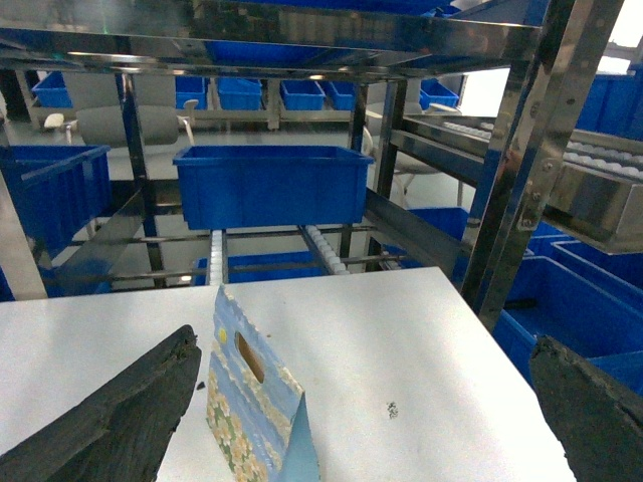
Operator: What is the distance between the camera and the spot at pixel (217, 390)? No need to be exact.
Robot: I'd estimate 0.35 meters.
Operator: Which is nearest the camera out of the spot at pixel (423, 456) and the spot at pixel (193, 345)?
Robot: Pretty sure it's the spot at pixel (193, 345).
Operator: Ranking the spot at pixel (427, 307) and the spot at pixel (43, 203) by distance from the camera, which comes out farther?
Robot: That would be the spot at pixel (43, 203).
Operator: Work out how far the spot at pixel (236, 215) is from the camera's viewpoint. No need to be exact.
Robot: It's roughly 0.96 meters from the lens.
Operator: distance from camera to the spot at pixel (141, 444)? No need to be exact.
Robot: That's 0.08 meters.
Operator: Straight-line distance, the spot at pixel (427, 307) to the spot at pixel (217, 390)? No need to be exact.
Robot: Straight line: 0.33 meters.
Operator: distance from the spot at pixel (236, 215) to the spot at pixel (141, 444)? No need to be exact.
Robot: Looks like 0.91 meters.
